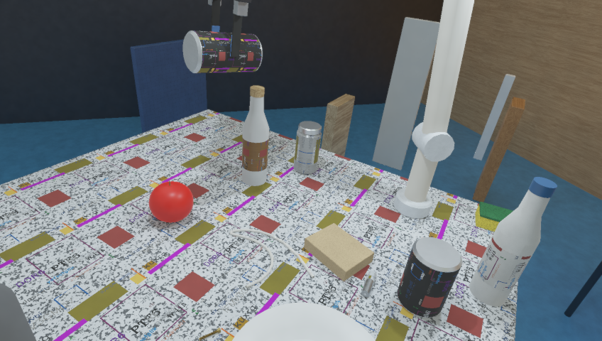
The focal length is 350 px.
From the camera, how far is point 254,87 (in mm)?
748

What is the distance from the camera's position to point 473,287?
0.612 m

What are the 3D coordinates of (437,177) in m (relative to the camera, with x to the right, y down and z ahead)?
(1.039, 0.057, 2.672)

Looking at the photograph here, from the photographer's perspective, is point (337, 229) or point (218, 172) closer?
point (337, 229)

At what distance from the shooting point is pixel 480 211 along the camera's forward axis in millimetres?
781

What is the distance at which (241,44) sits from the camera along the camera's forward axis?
1.949 ft

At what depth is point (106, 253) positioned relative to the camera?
2.013ft

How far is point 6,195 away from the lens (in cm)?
72.2

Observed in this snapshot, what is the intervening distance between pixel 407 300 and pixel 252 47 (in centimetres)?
49.3

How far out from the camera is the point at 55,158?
2.386m

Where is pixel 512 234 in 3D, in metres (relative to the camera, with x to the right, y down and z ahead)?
(0.322, 0.096, 0.534)

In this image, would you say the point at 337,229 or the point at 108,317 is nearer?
the point at 108,317

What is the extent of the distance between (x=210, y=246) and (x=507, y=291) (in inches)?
20.38

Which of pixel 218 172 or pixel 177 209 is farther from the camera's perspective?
pixel 218 172

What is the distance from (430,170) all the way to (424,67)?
1.808m

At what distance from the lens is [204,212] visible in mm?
738

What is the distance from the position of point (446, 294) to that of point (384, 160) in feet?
7.431
